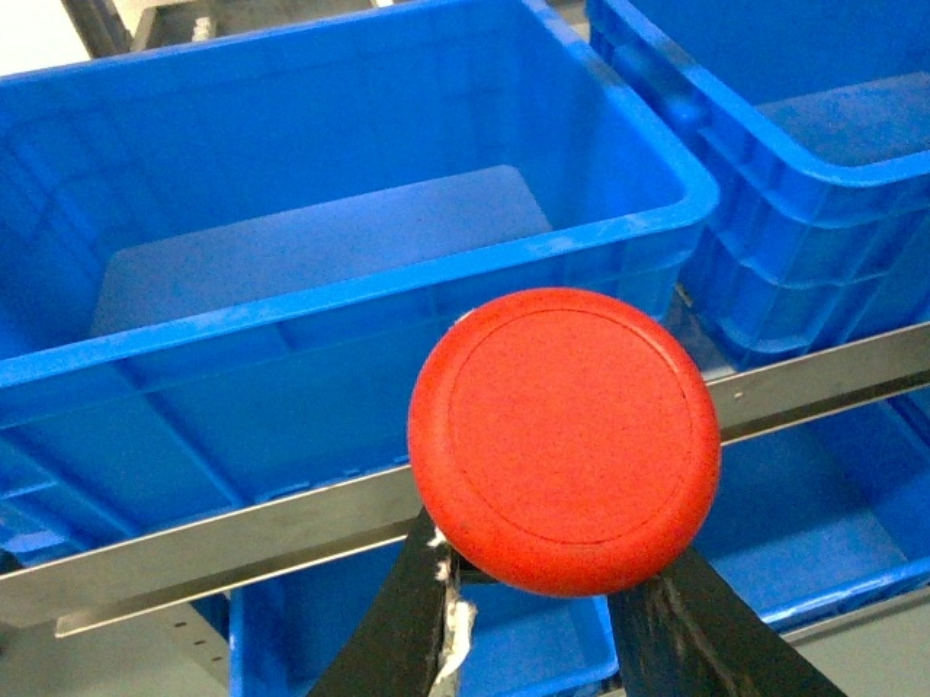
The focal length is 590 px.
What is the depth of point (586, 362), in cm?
6.8
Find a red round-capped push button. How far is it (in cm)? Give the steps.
Pixel: (565, 440)
Edges: (409, 442), (720, 442)
Apparent span = 720 − 409 = 311 px
Actual span ≈ 3.5 cm
Depth = focal length × actual span ÷ apparent span = 590 × 3.5 ÷ 311 = 6.6 cm
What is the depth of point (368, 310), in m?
0.251
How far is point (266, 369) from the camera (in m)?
0.263
